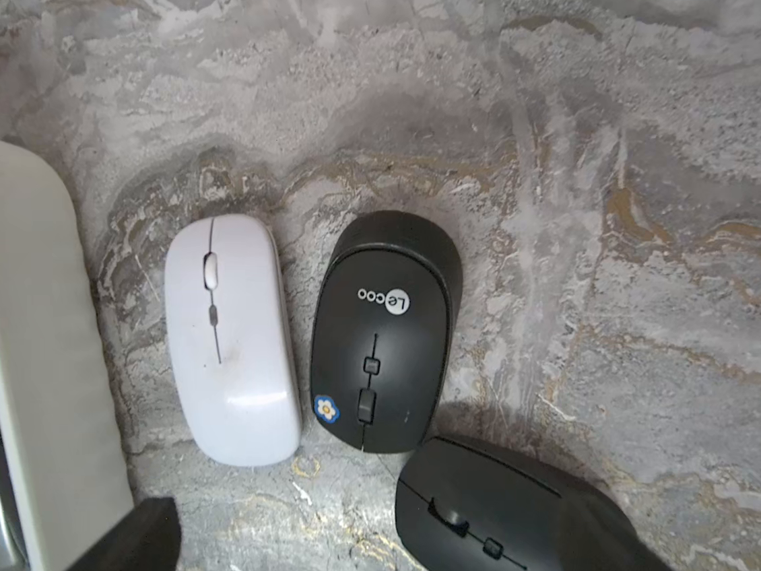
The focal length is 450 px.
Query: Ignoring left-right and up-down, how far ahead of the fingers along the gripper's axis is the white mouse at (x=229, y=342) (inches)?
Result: 4.0in
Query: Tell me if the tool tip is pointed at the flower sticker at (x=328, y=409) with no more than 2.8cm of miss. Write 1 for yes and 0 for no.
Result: 0
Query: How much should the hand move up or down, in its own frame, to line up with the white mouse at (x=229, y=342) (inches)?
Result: 1.2in down
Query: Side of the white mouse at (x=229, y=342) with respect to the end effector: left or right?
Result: left
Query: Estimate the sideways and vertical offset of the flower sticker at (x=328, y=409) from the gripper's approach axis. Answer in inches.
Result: 0.8in left, 2.2in down
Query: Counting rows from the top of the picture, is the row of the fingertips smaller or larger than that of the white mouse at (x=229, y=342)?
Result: larger
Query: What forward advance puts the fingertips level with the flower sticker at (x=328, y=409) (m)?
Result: 0.089m
